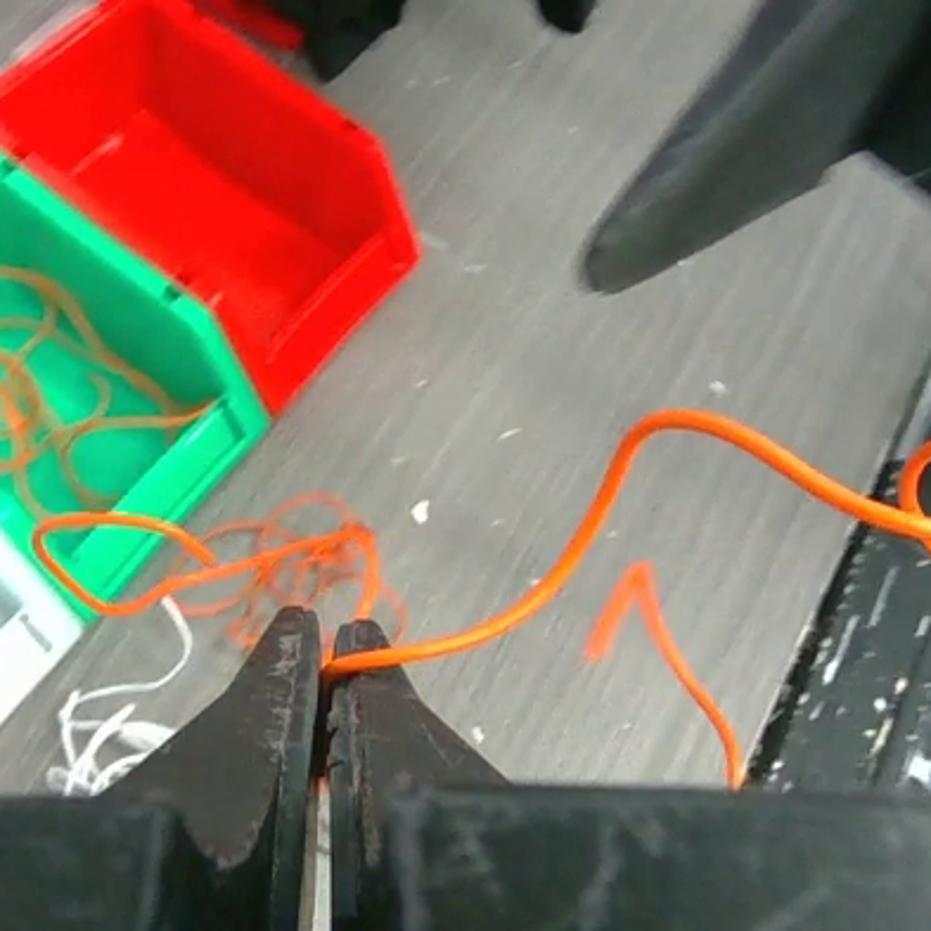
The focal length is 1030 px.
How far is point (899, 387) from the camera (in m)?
0.564
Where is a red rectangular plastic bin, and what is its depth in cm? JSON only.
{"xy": [200, 152], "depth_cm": 53.2}
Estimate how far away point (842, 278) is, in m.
0.587
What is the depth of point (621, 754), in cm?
46.5
